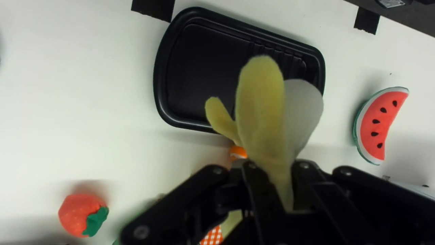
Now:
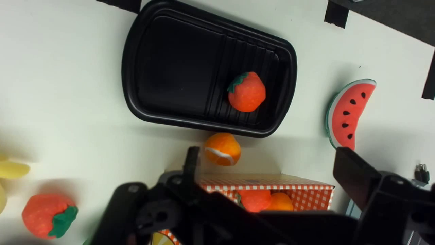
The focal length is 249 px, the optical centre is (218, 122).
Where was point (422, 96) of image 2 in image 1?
out of view
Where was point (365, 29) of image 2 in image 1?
[397, 35]
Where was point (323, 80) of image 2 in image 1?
[351, 87]
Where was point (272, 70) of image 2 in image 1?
[299, 77]
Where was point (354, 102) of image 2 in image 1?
[384, 111]
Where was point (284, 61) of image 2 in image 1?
[312, 68]
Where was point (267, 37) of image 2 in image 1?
[296, 45]
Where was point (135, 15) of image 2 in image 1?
[167, 24]
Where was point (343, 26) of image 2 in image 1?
[373, 32]
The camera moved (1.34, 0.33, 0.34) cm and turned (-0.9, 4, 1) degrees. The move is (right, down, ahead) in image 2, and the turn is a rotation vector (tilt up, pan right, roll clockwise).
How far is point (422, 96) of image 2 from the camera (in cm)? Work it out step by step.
Same point in image 1: out of view, so can't triangulate
Depth by eye: about 56.9 cm
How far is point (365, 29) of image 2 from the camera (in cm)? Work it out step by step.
Same point in image 1: (397, 35)
Lens distortion: small
Without the rotation = (397, 35) rotated by (0.9, -4, -1) degrees = (371, 32)
Shift in x = 371 - 365 = 6 px, too small to triangulate
Depth by eye: about 46.3 cm
